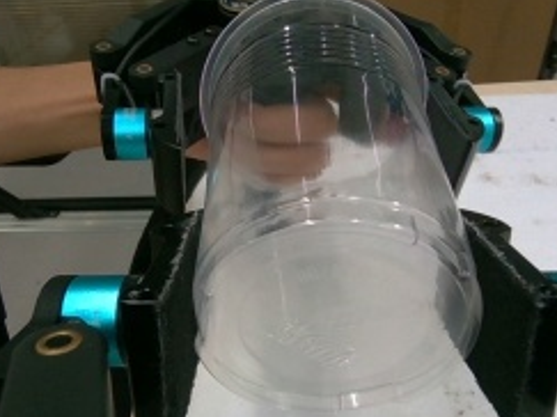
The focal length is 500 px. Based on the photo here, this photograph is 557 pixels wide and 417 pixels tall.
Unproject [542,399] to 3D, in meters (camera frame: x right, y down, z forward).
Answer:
(0.043, 0.031, 0.080)

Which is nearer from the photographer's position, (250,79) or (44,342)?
(44,342)

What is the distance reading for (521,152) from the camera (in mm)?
450

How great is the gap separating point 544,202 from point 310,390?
1.149 ft

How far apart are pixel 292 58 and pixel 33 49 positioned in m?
2.474

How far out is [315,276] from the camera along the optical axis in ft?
0.268

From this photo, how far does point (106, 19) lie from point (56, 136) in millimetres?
2093

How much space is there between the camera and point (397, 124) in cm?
9.9

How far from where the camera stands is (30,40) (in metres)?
2.209

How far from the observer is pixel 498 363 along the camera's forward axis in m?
0.086

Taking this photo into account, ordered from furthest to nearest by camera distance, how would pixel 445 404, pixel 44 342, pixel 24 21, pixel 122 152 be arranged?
pixel 24 21, pixel 445 404, pixel 122 152, pixel 44 342

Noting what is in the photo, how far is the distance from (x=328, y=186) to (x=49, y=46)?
8.156 feet

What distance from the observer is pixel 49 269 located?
1.246 meters

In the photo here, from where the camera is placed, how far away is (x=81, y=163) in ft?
5.591

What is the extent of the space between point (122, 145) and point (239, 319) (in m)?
0.092

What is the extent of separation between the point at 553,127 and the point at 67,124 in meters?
0.442

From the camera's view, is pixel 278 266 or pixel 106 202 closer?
pixel 278 266

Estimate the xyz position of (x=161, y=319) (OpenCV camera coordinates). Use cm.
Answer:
(-1.8, 1.7, 7.6)

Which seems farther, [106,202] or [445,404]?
[106,202]

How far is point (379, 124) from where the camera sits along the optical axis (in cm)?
9.6

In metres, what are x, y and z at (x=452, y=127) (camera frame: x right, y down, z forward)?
(0.050, -0.024, 0.146)

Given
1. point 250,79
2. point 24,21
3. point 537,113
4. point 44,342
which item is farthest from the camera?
point 24,21

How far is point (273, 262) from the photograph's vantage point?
8.1 centimetres
